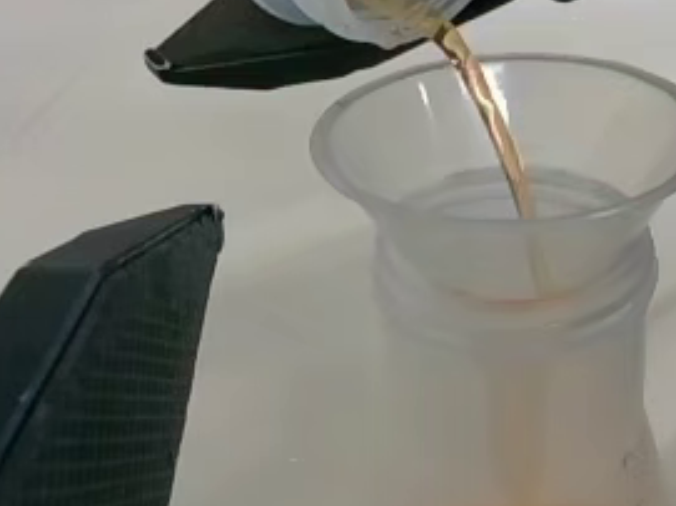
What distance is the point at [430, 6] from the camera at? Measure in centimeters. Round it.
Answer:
about 14cm
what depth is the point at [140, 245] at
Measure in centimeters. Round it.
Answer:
about 8cm
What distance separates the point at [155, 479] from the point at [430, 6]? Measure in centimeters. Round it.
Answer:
about 8cm
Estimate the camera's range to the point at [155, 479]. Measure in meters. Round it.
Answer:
about 0.08m
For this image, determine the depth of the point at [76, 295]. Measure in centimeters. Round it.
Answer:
about 7cm
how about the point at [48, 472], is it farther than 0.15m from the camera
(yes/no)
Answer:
no
